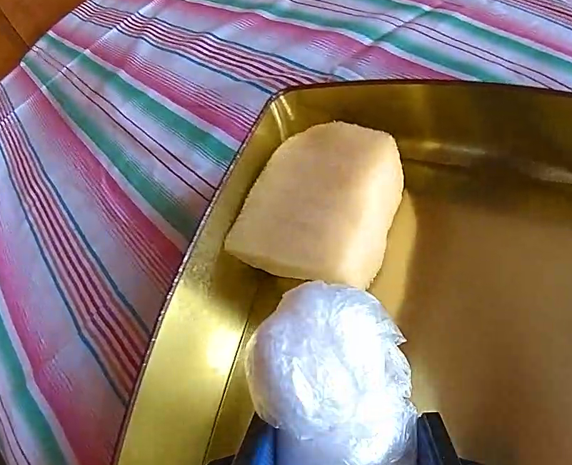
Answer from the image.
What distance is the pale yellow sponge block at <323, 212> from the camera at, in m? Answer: 0.155 m
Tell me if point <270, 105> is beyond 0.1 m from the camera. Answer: yes
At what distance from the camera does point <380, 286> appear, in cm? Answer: 17.9 cm
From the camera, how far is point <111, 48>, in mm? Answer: 426 mm
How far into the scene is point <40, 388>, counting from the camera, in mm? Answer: 208 mm
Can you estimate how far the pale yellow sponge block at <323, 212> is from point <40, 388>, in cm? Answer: 18.5 cm
